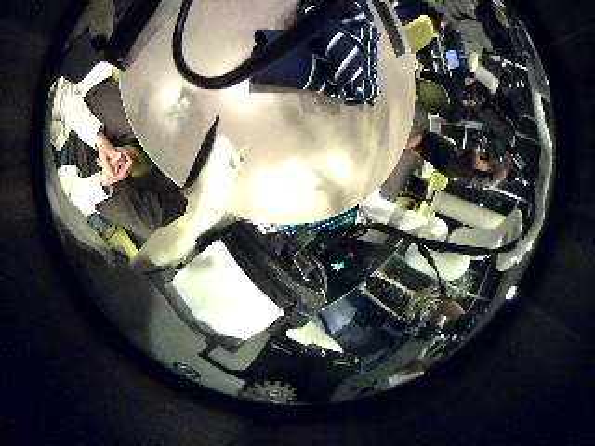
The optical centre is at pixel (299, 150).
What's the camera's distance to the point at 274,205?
9.6 inches, roughly.
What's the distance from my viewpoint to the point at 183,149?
Its depth is about 6.2 inches.
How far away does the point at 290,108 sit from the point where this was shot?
The point at 290,108 sits about 8.9 inches away.
